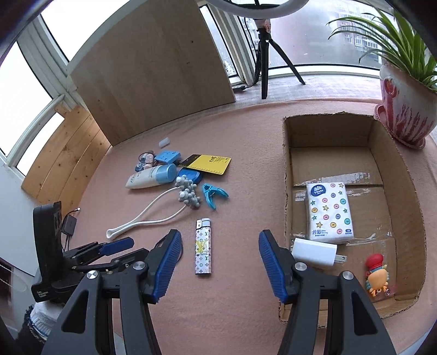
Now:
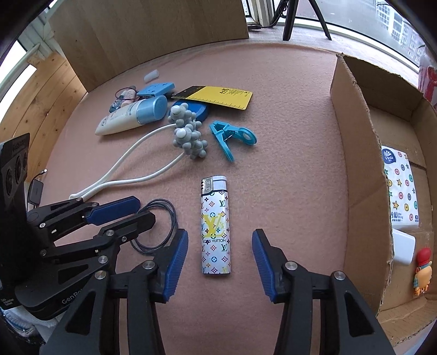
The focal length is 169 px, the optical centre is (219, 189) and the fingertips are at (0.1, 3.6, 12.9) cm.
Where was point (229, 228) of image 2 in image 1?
[210, 247]
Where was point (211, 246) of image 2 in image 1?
[199, 257]
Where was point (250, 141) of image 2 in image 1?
[225, 196]
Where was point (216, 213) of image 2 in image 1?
[203, 239]
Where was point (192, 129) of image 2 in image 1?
[189, 191]
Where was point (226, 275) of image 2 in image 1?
[209, 275]
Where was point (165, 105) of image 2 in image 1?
[174, 171]
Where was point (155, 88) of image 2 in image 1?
[167, 155]
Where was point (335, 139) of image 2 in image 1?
[284, 185]
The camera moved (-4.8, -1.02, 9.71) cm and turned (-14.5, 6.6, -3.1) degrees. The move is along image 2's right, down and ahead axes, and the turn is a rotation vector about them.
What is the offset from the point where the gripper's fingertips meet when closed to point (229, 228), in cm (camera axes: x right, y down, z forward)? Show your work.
Same point in image 1: (210, 247)
Lens distortion: small
Corrected for the turn = (210, 247) rotated by (14.5, -6.6, 3.1) degrees = (189, 202)
Shift in x = 189 − 229 = -40 px
Pixels from centre = 189 − 219 = -30 px
Depth = (focal length × move right − pixels from centre × move ahead) / shift = (169 × (-4.8) − (-30) × 9.71) / (-40) = (-811.2 − (-291.3)) / (-40) = -519.9 / (-40) = 13.0 cm
Right of the camera = (x − centre x) × depth / focal length = (229 − 219) × 13.0 / 169 = 0.8 cm
Down from the camera = (y − centre y) × depth / focal length = (228 − 189) × 13.0 / 169 = 3.0 cm
Offset = (right, down, depth) − fingertips = (0.8, 3.0, 13.0) − (0.1, 3.6, 12.9) = (0.7, -0.6, 0.1) cm
Between the fingers? yes
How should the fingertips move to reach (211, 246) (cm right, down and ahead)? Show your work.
Same point in image 1: (199, 257)
Lens distortion: too large to triangulate
Depth ≈ 12.4 cm
Right of the camera ≈ -0.6 cm
Down from the camera ≈ 4.4 cm
Offset = (right, down, depth) − fingertips = (-0.6, 4.4, 12.4) − (0.1, 3.6, 12.9) = (-0.7, 0.8, -0.5) cm
Between the fingers? yes
